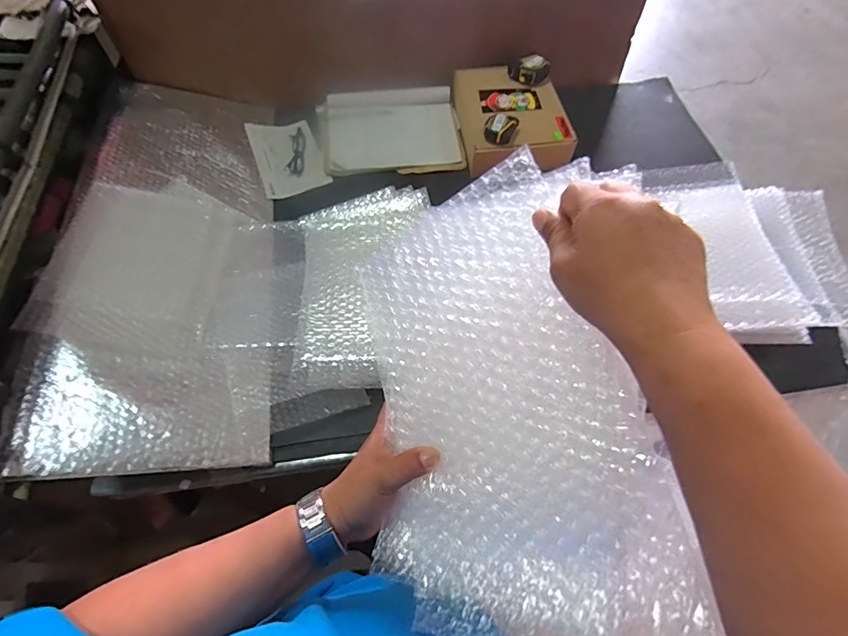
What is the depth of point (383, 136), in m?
0.948
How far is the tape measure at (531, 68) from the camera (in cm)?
96.8
